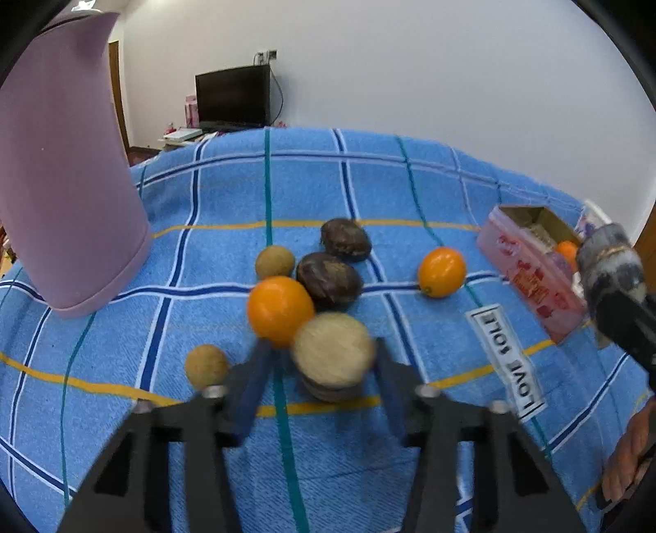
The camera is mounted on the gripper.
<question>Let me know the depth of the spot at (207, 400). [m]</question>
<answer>0.070 meters</answer>
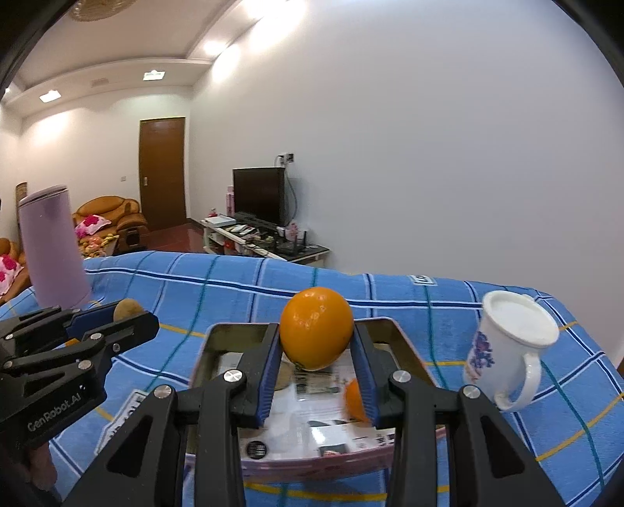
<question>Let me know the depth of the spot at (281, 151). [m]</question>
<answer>1.773 meters</answer>
